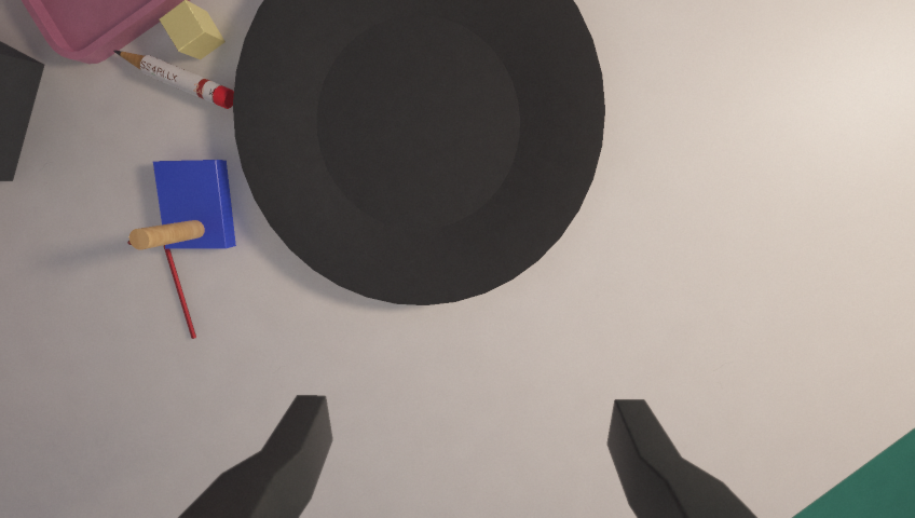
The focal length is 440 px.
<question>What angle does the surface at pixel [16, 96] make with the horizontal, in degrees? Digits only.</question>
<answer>90</answer>
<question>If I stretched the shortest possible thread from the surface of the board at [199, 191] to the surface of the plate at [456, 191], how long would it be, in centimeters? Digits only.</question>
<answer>2</answer>
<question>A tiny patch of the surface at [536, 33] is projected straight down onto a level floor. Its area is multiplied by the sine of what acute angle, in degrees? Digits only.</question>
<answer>74</answer>
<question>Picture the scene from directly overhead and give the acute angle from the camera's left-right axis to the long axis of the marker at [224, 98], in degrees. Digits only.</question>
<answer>22</answer>
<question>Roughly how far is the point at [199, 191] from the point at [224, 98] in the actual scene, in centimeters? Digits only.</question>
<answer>7</answer>
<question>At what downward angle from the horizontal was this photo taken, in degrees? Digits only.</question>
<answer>78</answer>
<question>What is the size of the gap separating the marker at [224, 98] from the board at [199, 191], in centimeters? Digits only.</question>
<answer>4</answer>
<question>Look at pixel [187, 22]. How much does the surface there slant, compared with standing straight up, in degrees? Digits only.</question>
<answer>90</answer>
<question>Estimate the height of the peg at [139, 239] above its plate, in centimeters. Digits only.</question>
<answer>5</answer>
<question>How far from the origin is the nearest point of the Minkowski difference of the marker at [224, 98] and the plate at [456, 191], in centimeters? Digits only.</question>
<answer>1</answer>
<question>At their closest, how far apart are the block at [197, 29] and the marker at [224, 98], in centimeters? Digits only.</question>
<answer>1</answer>
